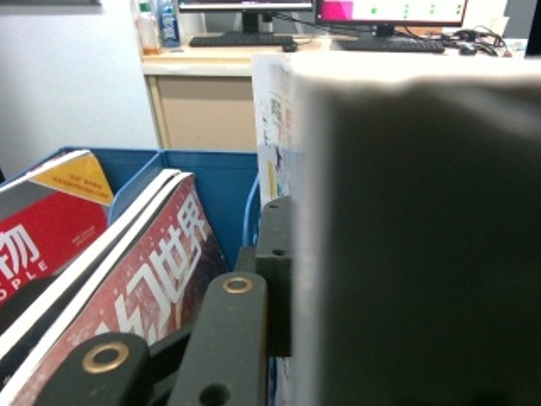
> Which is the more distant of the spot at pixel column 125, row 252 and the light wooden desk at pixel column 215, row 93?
The light wooden desk at pixel column 215, row 93.
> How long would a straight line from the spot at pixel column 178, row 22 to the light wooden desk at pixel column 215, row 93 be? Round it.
Close to 0.4 m.
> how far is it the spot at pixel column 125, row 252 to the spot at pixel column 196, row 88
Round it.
My estimate is 1.3 m.
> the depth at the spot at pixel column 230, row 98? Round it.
It's about 1.4 m away.
